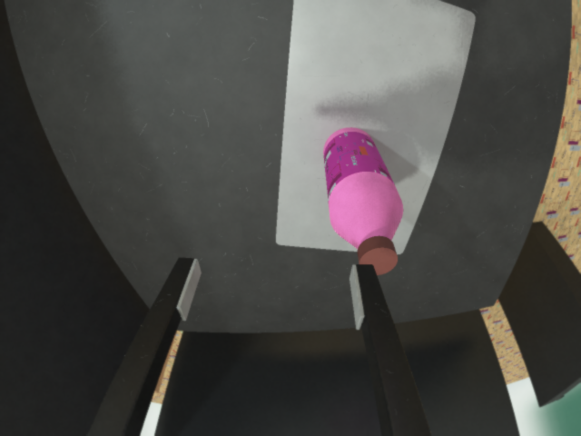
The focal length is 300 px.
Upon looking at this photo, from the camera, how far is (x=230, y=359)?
0.692 meters

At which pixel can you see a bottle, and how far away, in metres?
(362, 197), 0.236 metres

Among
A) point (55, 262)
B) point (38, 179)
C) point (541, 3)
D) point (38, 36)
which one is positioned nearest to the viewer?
point (541, 3)

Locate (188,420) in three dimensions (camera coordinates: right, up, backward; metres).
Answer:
(-0.244, -0.482, -0.560)

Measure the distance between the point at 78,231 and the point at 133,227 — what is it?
0.141 meters

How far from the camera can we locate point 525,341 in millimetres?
1360

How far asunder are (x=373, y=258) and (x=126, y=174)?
38.0cm

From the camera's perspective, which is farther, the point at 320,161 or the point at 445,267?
the point at 445,267

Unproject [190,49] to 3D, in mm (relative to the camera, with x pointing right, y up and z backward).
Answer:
(-118, 198, -294)

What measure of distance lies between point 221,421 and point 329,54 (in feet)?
2.399

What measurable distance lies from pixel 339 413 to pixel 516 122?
2.099 ft

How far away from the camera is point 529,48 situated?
0.819 feet

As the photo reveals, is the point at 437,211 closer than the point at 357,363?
Yes

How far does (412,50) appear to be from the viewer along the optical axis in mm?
281

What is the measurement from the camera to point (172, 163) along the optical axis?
0.389 m

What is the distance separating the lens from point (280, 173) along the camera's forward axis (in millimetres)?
394

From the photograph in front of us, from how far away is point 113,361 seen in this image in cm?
50.8

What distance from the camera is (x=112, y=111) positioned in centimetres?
34.0
